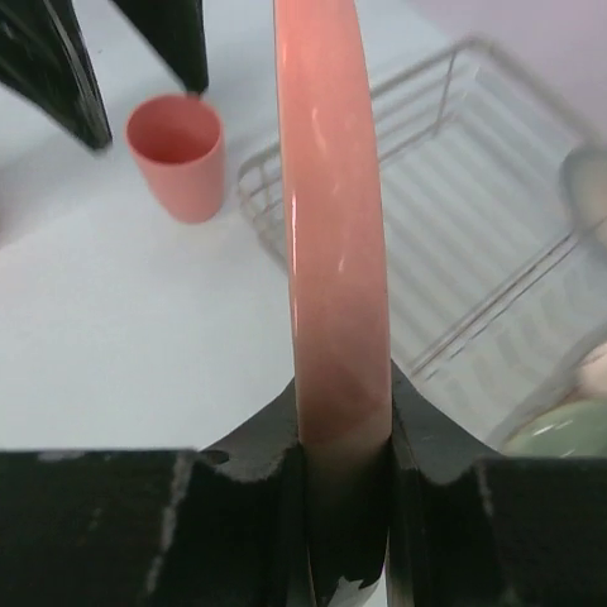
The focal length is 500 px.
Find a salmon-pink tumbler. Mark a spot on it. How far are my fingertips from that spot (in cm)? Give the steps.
Where the fingertips would meet: at (343, 354), depth ≈ 14.9 cm
Salmon-pink tumbler: at (175, 133), depth ≈ 45.2 cm
Forward = object depth − fingertip depth = 45.2 − 14.9 = 30.3 cm
Right of the fingertips ≈ -15.5 cm
Down from the fingertips ≈ -16.7 cm
Total distance = √(forward² + right² + down²) = √(30.3² + (-15.5)² + (-16.7)²) = 37.9 cm
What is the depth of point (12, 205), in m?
0.48
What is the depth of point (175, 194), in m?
0.44
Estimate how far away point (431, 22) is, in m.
0.66
